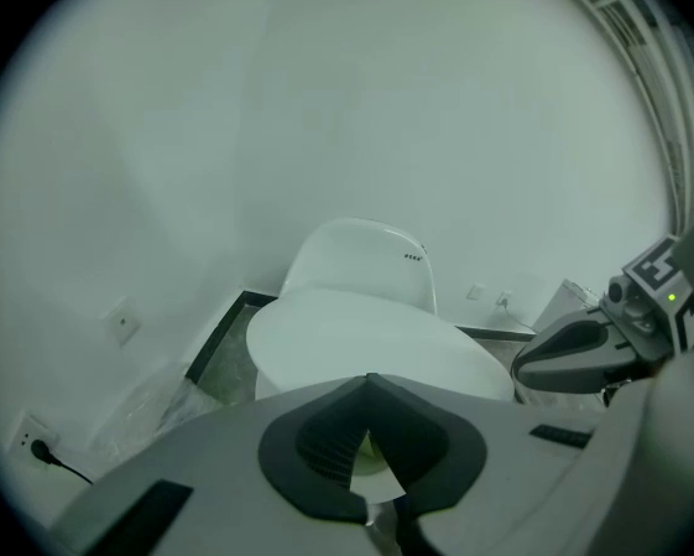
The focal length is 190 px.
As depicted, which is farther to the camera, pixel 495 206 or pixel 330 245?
pixel 495 206

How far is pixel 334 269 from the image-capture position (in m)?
0.463

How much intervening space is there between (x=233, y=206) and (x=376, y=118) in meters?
0.639

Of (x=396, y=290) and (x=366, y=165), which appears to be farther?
(x=366, y=165)

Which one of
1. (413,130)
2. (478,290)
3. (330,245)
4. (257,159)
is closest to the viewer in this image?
(330,245)

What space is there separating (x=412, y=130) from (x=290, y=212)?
0.547 meters

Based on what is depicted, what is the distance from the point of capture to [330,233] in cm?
44.4

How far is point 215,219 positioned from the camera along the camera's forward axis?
0.604 metres

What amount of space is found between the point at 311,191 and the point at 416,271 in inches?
19.19

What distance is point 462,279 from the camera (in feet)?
2.702

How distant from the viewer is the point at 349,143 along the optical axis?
57.8cm

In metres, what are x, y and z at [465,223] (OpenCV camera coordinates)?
(0.500, -0.238, 0.690)

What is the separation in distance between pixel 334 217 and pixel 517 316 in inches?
50.63

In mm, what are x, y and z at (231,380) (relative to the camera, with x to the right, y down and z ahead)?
(-442, 382, 593)

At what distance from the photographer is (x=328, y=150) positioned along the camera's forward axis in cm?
59.4

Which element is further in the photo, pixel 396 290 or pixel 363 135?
pixel 363 135

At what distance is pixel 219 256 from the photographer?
2.232 feet

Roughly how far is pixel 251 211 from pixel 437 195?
743 millimetres

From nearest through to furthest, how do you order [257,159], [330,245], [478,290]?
[330,245]
[257,159]
[478,290]

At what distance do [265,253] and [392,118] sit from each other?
28.89 inches

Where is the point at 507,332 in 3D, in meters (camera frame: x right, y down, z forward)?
(1.118, 0.373, 1.002)

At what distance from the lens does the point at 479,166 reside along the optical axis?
1.868 ft

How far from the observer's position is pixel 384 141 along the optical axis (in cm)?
56.8
